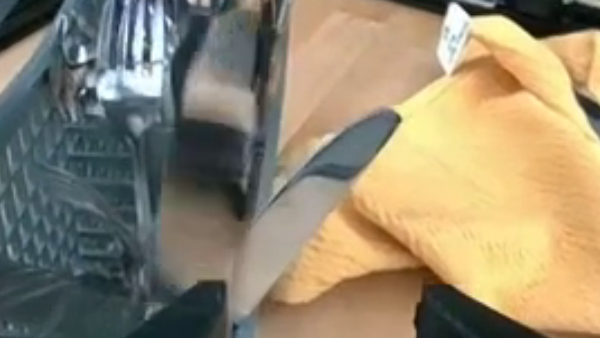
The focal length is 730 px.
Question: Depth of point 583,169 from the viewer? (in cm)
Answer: Point 583,169 sits about 44.7 cm away.

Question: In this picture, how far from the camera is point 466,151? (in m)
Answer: 0.505 m, roughly.

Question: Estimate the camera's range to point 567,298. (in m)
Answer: Approximately 0.396 m.

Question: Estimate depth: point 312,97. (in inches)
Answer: The camera is 21.9 in from point 312,97.

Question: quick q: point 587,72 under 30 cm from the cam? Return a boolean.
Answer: False

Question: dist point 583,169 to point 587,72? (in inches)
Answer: The distance is about 5.8 in.

